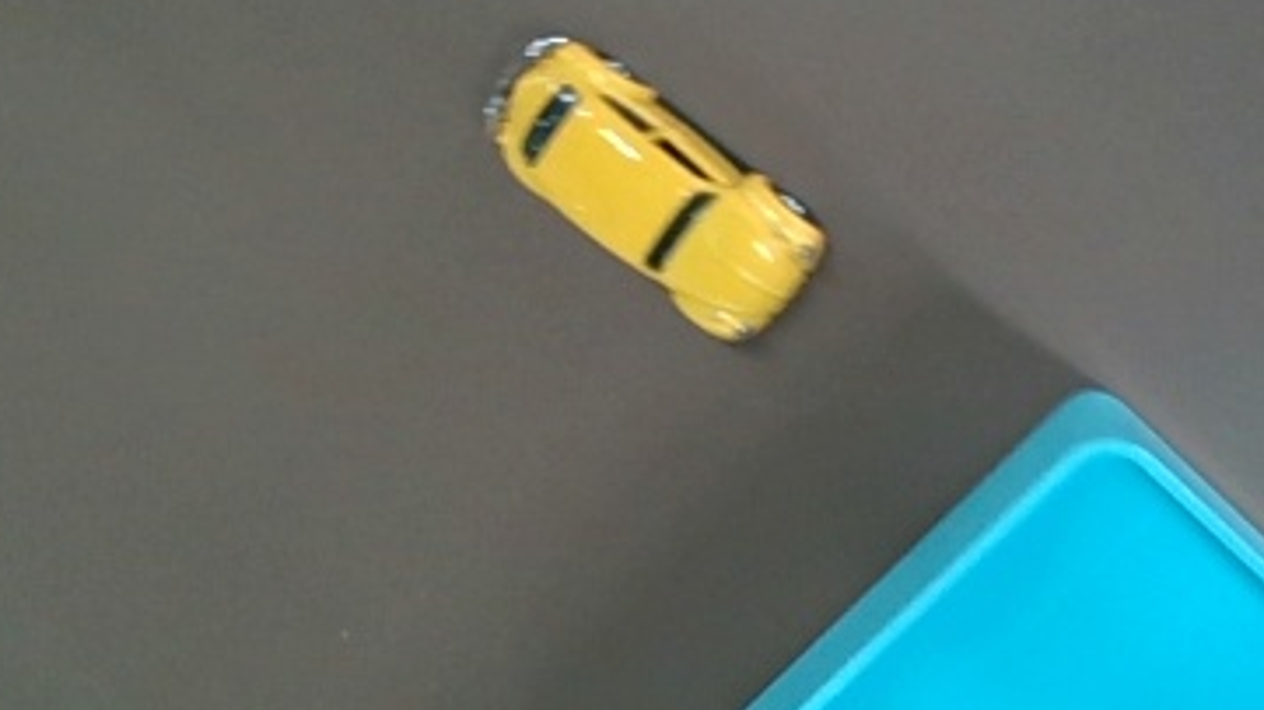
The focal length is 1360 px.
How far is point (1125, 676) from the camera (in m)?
0.44
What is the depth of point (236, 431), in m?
0.47
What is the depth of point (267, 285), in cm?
46.0
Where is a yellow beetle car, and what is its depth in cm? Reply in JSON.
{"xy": [589, 138], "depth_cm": 38.4}
